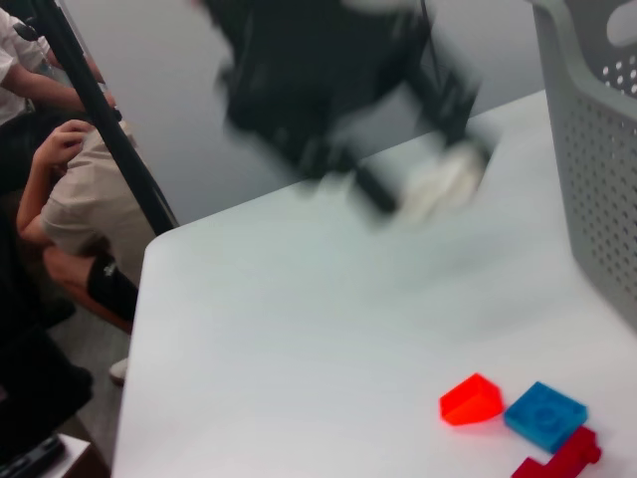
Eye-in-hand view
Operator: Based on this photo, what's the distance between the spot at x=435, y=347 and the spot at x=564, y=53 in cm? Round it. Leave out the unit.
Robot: 20
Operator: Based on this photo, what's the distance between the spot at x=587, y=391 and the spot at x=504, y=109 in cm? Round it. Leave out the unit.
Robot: 42
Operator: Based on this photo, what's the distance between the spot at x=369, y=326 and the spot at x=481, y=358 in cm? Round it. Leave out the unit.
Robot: 9
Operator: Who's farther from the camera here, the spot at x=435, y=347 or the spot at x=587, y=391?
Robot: spot at x=435, y=347
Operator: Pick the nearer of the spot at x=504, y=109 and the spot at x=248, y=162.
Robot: spot at x=504, y=109
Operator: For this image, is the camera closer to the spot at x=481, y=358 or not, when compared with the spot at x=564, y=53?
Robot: no
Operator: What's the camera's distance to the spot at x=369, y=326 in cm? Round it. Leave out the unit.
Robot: 46
